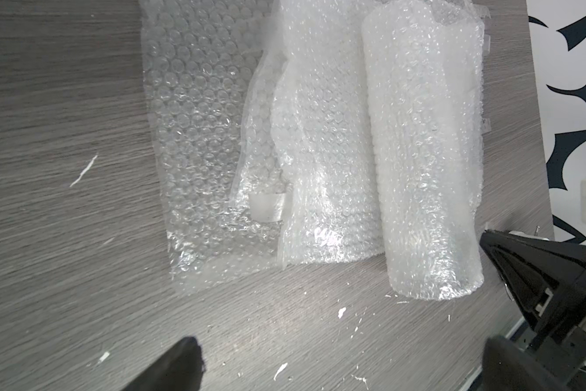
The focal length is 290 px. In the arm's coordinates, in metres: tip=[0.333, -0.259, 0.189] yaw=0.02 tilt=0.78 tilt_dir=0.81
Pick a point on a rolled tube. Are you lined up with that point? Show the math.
Rolled tube: at (422, 153)
Spot straight below the gripper: (219, 269)
Error right in the picture ≈ 0.161 m
Error up in the picture ≈ 0.089 m
Picture right, in the arm's axes = (cos(yaw), sin(yaw)) = (cos(0.02), sin(0.02)) = (1.000, 0.020)
Picture up, in the arm's axes = (-sin(yaw), cos(yaw)) = (-0.020, 1.000)
Move = error right × picture right + error up × picture up = 0.161 × (1.000, 0.020) + 0.089 × (-0.020, 1.000) = (0.159, 0.092) m
Target = tip + move = (0.333, -0.259) + (0.159, 0.092) = (0.492, -0.167) m
Distance to move = √(0.159² + 0.092²) = 0.184 m
Lined up (within 0.02 m)? 0.184 ≥ 0.02, so no
